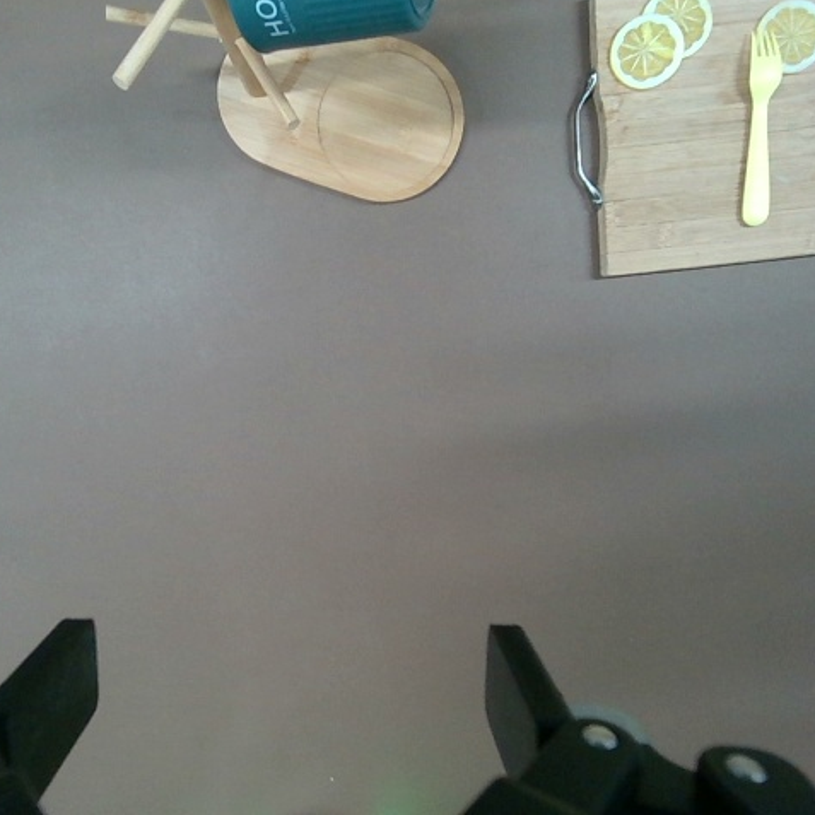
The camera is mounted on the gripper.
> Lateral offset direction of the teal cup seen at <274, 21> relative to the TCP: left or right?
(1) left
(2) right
1
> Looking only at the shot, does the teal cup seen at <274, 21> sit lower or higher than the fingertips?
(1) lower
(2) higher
2
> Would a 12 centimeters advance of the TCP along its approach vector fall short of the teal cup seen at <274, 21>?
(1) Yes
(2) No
1
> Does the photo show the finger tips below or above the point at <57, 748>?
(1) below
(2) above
2
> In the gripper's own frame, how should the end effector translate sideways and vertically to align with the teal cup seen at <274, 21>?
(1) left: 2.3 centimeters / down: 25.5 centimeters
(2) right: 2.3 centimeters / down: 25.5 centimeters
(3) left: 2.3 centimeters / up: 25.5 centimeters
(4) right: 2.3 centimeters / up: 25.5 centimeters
3
